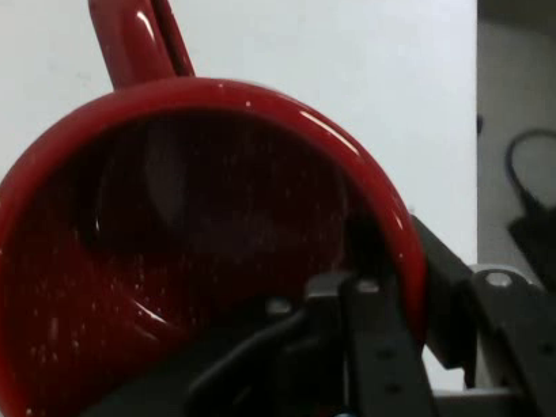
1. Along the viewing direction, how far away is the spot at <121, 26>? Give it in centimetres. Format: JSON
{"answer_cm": 19.9}
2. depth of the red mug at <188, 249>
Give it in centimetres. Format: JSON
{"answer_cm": 22.7}
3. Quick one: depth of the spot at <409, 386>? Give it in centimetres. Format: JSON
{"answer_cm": 11.3}
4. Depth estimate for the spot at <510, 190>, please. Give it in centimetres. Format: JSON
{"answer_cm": 113.1}
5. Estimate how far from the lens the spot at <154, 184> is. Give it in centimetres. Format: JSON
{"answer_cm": 22.0}
